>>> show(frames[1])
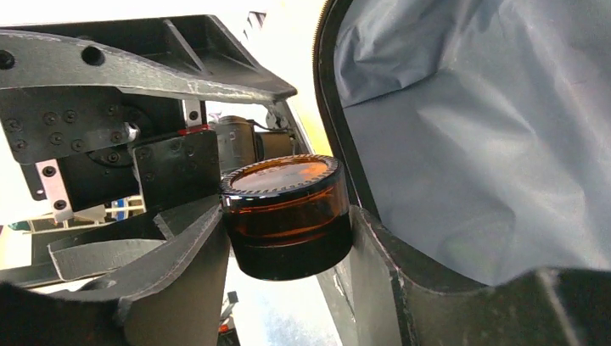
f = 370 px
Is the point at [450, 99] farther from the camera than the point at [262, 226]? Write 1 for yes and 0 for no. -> 1
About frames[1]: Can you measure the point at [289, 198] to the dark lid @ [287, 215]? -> Roughly 0.6 cm
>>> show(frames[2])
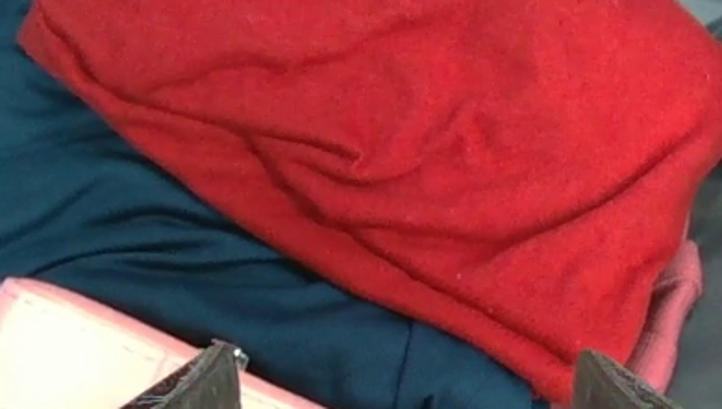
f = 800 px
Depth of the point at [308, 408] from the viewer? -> Roughly 19.8 cm
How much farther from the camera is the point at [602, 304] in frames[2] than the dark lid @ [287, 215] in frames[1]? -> 14.8 cm
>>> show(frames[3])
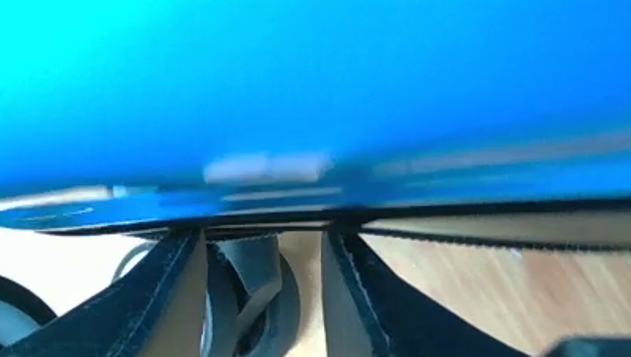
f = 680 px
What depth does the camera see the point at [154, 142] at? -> Roughly 7.6 cm
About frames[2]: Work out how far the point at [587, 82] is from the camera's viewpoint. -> Roughly 28.1 cm
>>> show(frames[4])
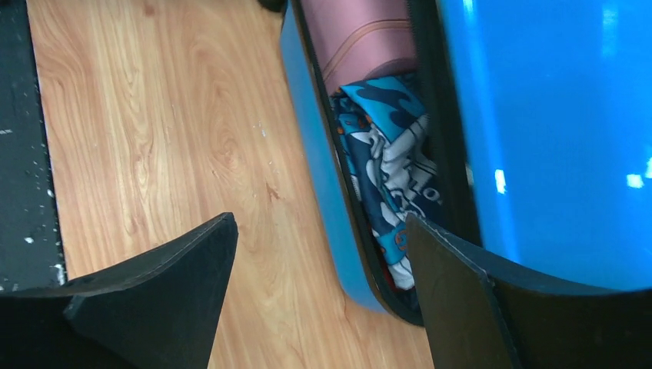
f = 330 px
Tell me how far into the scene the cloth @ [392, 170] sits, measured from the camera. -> Roughly 28.2 cm
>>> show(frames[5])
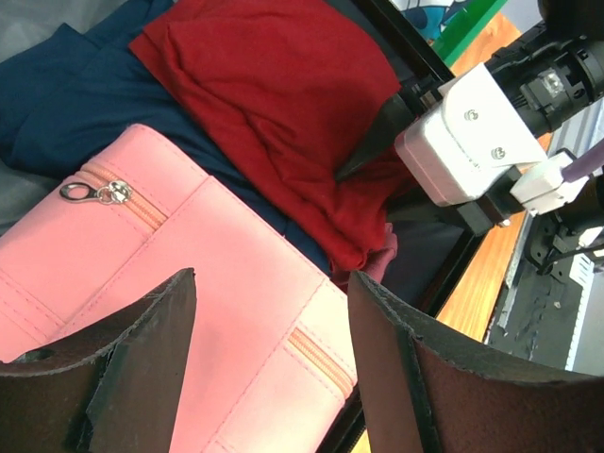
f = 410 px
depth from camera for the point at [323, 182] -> Roughly 30.7 cm
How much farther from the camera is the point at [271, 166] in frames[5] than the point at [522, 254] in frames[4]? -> 12.7 cm
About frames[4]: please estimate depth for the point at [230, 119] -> Roughly 38.7 cm
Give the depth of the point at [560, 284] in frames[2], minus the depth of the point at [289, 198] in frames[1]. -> 14.9 cm
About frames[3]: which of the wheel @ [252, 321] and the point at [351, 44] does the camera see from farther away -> The wheel @ [252, 321]
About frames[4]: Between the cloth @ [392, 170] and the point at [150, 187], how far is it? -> Roughly 24.4 cm
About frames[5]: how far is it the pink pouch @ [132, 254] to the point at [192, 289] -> Roughly 6.7 cm
